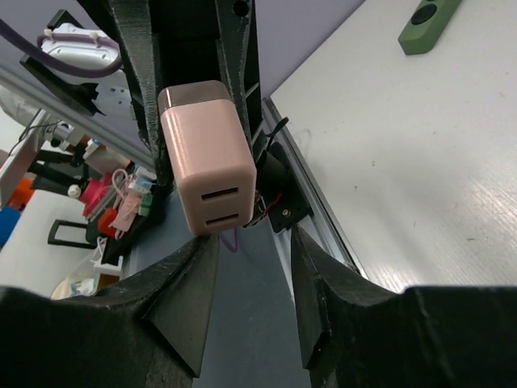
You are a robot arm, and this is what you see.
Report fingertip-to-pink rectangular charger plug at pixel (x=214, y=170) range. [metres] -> 0.060
